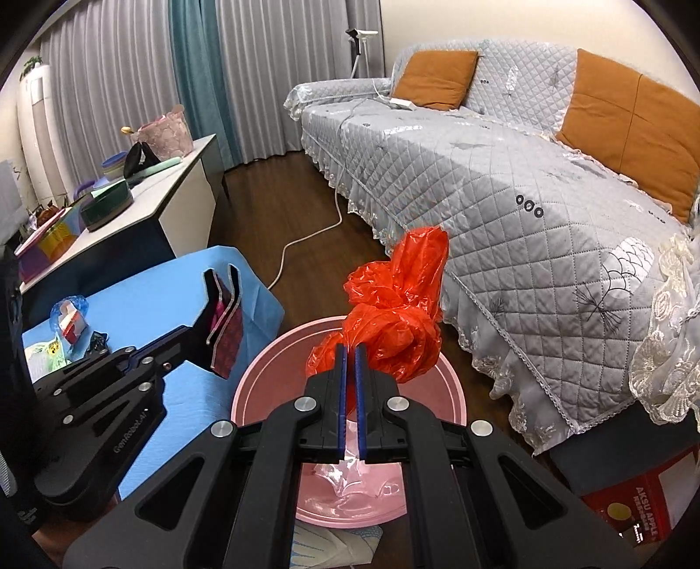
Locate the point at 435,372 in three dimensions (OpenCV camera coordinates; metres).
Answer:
(0.100, 0.100, 0.292)

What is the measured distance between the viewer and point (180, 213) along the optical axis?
0.516 metres

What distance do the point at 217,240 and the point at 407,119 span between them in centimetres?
91.9

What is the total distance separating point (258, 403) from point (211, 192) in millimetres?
926

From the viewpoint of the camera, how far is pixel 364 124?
71.2 cm

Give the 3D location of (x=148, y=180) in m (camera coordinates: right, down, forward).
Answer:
(-0.605, -0.319, 0.594)

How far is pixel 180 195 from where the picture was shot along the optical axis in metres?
0.526

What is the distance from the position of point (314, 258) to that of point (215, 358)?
0.776 meters

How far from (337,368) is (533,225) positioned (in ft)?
1.080

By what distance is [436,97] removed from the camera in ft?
3.214

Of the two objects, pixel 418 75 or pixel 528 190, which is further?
pixel 418 75

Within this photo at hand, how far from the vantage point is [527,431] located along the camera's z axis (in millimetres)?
360

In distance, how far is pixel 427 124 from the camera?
642mm

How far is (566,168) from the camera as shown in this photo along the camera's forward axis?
1.228ft

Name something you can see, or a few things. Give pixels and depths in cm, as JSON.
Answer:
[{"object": "bag", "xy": [394, 324], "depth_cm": 13.6}]

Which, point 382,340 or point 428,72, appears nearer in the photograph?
point 382,340

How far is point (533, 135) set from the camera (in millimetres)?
601

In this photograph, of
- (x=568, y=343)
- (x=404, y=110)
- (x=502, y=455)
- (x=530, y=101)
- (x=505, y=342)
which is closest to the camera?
(x=502, y=455)
